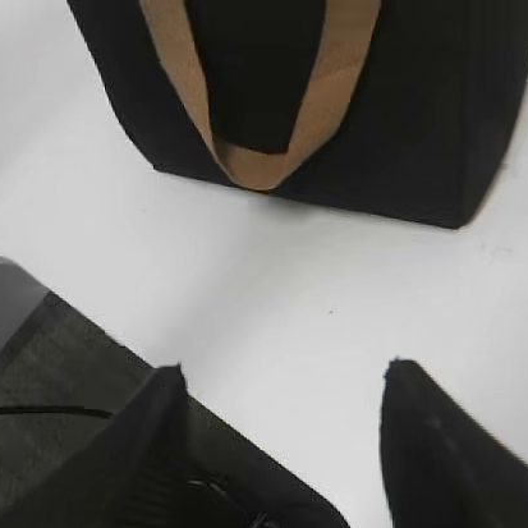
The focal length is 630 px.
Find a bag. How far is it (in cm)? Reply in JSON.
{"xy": [358, 105], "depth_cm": 33.5}
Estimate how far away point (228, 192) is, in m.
0.458
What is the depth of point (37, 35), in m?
0.571
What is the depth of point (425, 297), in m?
0.390
